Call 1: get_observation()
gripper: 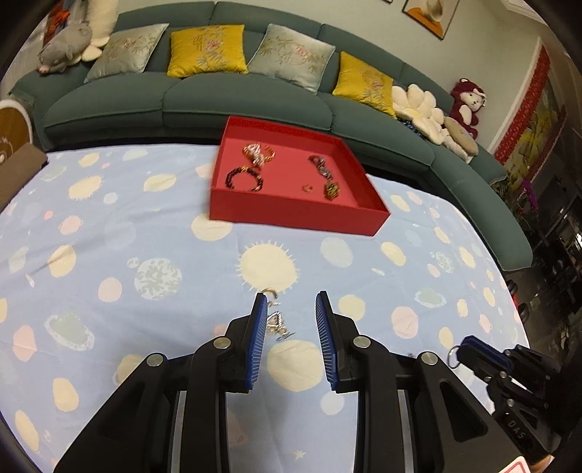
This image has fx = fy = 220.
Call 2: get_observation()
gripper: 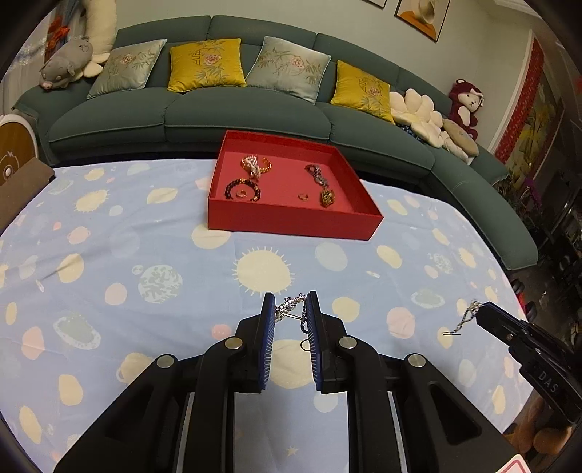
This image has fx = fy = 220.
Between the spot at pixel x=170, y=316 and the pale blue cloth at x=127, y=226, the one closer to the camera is the spot at pixel x=170, y=316.
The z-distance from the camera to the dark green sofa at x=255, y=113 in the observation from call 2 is 0.781 m.
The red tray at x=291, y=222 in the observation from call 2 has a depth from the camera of 0.288 m.
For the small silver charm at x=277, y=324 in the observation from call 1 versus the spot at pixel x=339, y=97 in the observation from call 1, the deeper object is the spot at pixel x=339, y=97 in the observation from call 1.
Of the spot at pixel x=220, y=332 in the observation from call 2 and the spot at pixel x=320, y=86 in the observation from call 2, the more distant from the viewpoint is the spot at pixel x=320, y=86 in the observation from call 2.
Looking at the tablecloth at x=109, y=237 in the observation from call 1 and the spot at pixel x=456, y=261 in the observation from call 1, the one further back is the spot at pixel x=456, y=261 in the observation from call 1.
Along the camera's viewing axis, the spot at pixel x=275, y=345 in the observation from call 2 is 0.199 m out.
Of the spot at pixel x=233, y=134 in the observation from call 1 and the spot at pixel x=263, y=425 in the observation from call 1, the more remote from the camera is the spot at pixel x=233, y=134 in the observation from call 1.
